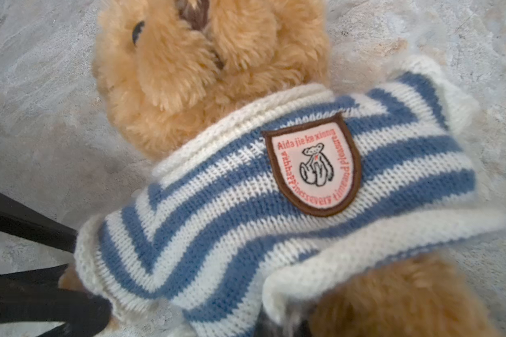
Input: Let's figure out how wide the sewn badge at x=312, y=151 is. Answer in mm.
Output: Approximately 35 mm
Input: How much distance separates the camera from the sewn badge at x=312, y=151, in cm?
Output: Approximately 10.6 cm
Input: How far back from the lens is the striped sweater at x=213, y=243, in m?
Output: Approximately 0.093 m
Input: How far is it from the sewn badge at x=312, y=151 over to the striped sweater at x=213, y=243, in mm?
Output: Approximately 48 mm
